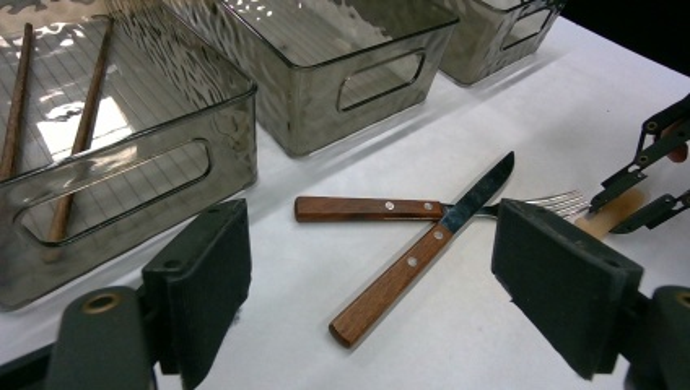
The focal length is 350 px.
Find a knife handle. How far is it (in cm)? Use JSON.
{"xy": [355, 320], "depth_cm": 18.6}
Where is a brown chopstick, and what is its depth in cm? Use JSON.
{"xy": [18, 101], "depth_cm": 24.8}
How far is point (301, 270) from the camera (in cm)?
20.8
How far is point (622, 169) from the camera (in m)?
0.244
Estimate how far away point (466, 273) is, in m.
0.222
